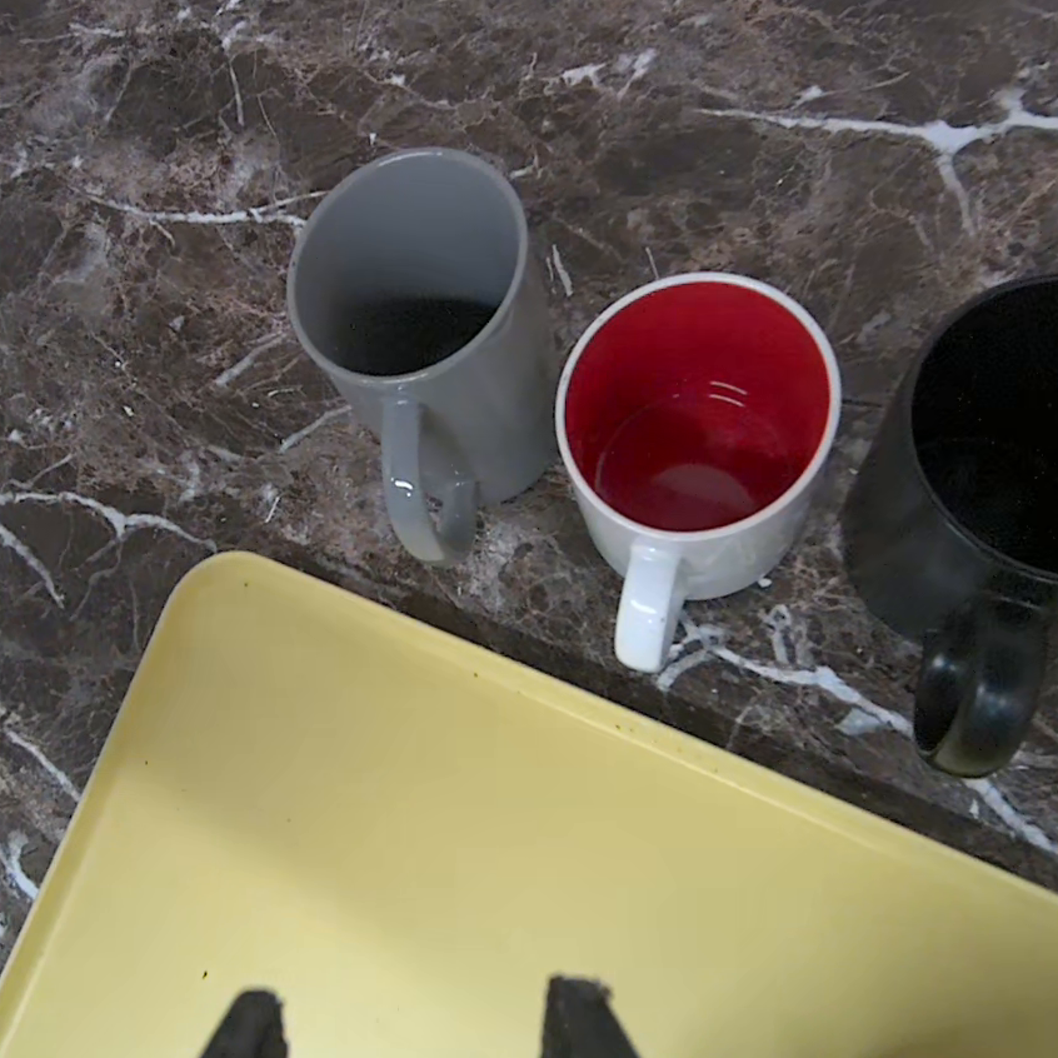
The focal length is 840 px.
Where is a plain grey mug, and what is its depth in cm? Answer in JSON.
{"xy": [412, 294], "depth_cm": 32.0}
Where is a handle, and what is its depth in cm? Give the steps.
Location: (987, 654)
Opposite edges: (953, 774), (1004, 596)
Span in the image = sqrt((1004 - 953)^2 + (774 - 596)^2) = 185 px
Physical span ≈ 5.0 cm
Distance = focal length * physical span / span in the image = 840 * 5.0 / 185 = 22.7 cm
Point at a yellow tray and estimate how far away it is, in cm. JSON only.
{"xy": [379, 826], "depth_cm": 33.2}
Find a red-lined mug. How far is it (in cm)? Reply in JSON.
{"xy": [704, 378], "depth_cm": 31.0}
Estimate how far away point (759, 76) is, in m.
0.376
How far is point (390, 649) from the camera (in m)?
0.349
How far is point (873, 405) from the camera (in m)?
0.323
